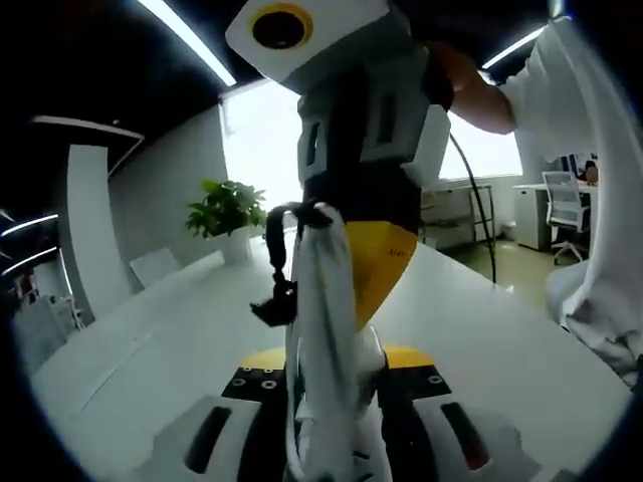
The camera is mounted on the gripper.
Estimate how far from the lens point (454, 208) is.
About 215.0 cm

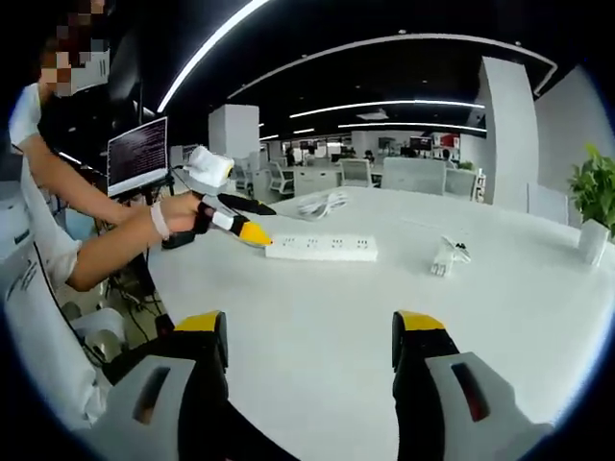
Estimate how far from the lens point (381, 197) is.
About 90.6 cm

